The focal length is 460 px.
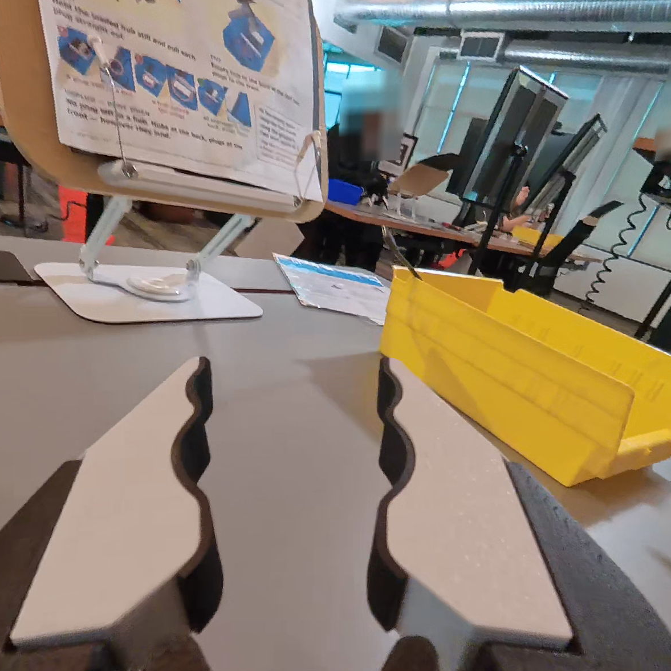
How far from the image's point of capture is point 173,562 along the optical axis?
6.5 centimetres

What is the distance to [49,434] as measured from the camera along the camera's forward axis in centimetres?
26.5

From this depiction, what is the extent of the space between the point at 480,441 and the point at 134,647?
7.4 cm

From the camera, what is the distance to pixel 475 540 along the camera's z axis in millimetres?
73

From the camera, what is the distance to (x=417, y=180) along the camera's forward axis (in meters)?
2.94

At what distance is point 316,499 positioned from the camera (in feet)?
0.93

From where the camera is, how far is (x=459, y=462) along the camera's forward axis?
0.09m

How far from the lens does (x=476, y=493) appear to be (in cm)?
8.3

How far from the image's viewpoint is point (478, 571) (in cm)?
6.7

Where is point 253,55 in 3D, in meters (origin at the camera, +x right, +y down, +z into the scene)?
(-0.083, -0.265, 0.491)

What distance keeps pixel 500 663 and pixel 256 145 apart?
49.2cm

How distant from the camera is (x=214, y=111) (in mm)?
446

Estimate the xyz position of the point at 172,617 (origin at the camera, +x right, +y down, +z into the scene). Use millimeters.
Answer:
(-24, 41, 60)

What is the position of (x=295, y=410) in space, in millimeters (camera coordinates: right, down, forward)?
(-35, 67, 384)
